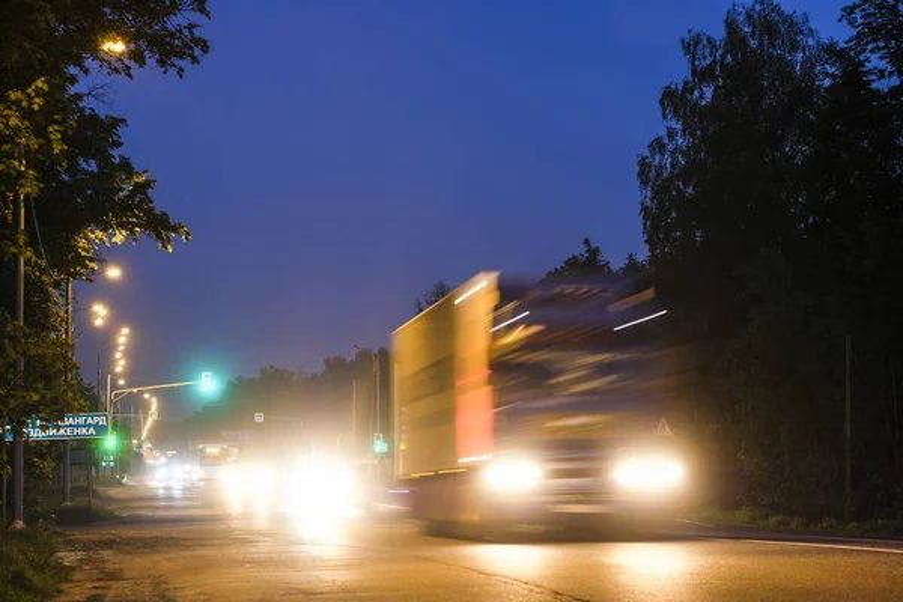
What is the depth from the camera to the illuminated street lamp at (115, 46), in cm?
1462.1
